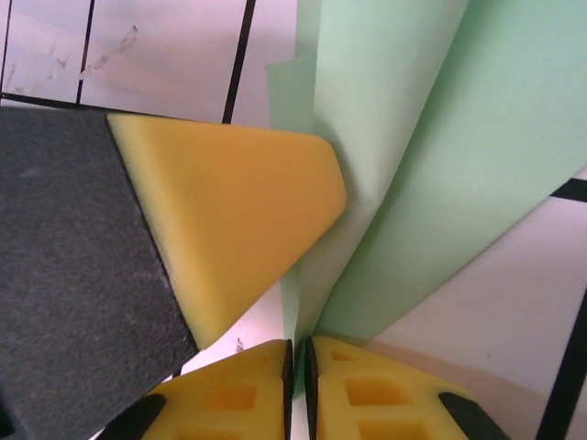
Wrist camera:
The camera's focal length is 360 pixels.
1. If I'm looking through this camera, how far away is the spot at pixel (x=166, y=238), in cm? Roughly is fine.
5
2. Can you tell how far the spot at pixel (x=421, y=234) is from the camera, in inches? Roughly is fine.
3
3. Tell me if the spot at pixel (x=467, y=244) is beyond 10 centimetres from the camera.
No.
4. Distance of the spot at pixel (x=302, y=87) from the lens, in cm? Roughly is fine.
10
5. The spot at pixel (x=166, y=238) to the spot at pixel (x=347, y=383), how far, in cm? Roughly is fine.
4
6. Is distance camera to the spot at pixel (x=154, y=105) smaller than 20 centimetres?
Yes.
